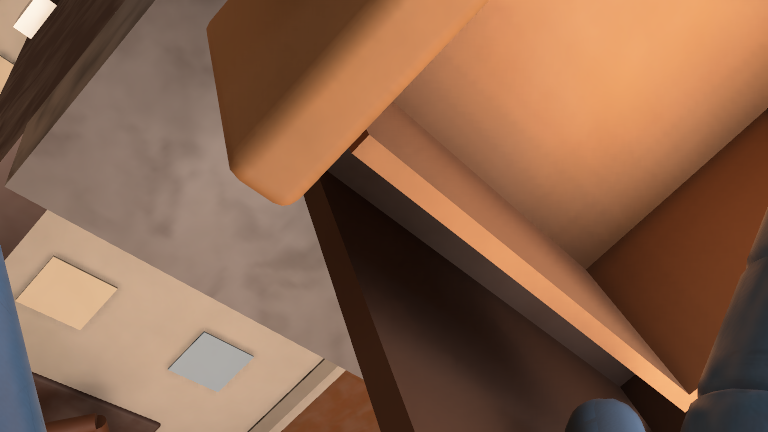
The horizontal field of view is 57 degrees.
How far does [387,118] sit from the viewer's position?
17.2 cm

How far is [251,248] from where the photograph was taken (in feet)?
0.905

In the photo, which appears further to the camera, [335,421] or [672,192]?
[335,421]

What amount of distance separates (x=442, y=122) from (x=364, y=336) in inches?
2.89

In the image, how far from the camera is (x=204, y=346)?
145.6 centimetres

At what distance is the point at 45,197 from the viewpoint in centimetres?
24.3

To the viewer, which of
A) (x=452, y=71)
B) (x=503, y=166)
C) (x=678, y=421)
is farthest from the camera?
(x=678, y=421)

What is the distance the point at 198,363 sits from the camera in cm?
147.6

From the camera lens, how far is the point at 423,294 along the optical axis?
22.6 centimetres

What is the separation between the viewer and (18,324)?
64 millimetres

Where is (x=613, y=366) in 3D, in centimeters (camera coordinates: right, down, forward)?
(11.5, 7.6, 35.4)

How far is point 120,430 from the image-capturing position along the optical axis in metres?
1.518

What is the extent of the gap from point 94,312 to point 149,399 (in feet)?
0.877

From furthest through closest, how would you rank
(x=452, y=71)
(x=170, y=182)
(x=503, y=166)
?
(x=170, y=182) → (x=503, y=166) → (x=452, y=71)

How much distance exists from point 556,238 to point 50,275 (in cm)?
122.5

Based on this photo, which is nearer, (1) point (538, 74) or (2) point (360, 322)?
(2) point (360, 322)

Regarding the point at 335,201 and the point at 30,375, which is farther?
the point at 335,201

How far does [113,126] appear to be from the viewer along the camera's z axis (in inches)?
9.28

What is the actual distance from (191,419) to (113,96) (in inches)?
57.59

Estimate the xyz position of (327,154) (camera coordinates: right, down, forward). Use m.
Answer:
(-0.010, -0.011, 0.128)

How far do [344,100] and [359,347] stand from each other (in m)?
0.074

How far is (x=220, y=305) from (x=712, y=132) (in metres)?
1.273

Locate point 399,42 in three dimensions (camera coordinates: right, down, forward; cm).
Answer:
(0.3, -2.9, 12.0)
